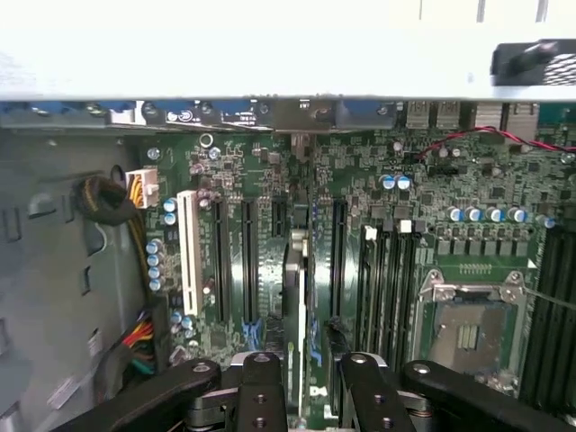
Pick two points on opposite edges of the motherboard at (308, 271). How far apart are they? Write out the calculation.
Real span ≈ 28.7 cm
Edges: (152, 290), (568, 242)
Apparent span = √((568 - 152)² + (290 - 242)²) = 419 px
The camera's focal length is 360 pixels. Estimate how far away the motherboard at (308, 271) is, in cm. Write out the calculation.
Distance from the camera = focal length × real span / apparent span = 360 × 28.7 / 419 = 24.7 cm
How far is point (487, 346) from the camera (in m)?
0.255
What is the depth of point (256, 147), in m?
0.235
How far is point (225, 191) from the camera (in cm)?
24.3
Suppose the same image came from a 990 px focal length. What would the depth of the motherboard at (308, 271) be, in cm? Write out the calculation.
Distance from the camera = focal length × real span / apparent span = 990 × 28.7 / 419 = 67.8 cm
